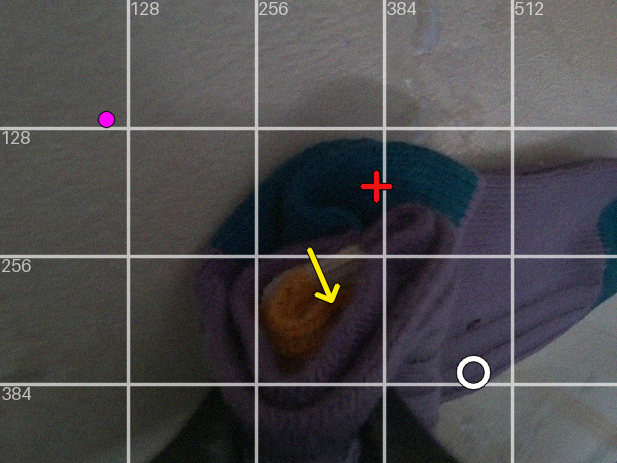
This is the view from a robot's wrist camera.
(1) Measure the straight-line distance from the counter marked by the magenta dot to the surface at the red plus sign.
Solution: ~5.0 cm
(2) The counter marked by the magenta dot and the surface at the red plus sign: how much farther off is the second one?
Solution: ~2.1 cm
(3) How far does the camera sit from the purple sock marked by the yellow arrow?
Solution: ~7.5 cm
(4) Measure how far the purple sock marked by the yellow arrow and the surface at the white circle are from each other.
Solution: ~9.2 cm
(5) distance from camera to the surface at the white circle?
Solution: ~14.5 cm
